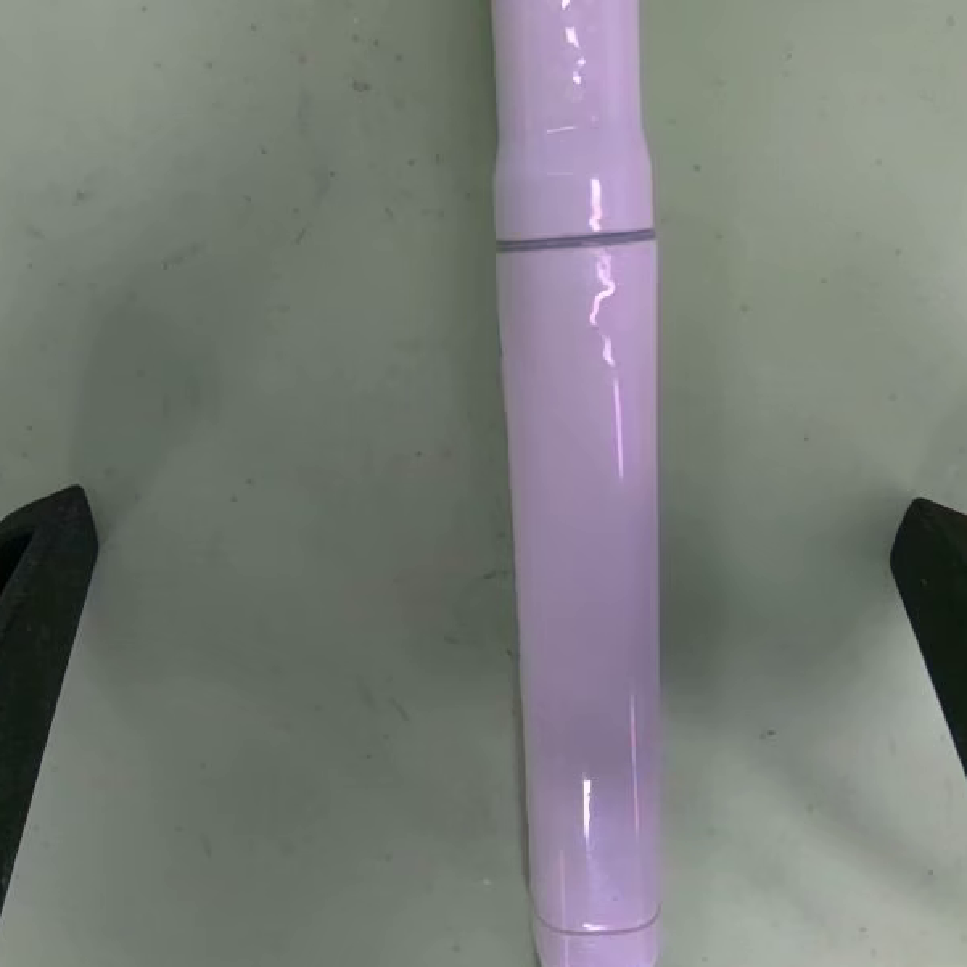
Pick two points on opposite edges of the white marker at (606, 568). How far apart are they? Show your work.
Real span ≈ 1.5 cm
Endpoints: (513, 570), (658, 567)
Apparent span = √((658 − 513)² + (570 − 567)²) = 145 px
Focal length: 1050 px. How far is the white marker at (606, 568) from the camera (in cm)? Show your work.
Depth = focal length × real span ÷ apparent span = 1050 × 1.5 ÷ 145 = 10.9 cm
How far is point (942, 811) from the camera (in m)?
0.13
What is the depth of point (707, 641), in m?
0.12
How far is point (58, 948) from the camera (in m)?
0.14
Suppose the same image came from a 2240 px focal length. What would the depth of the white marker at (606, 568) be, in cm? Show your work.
Depth = focal length × real span ÷ apparent span = 2240 × 1.5 ÷ 145 = 23.2 cm
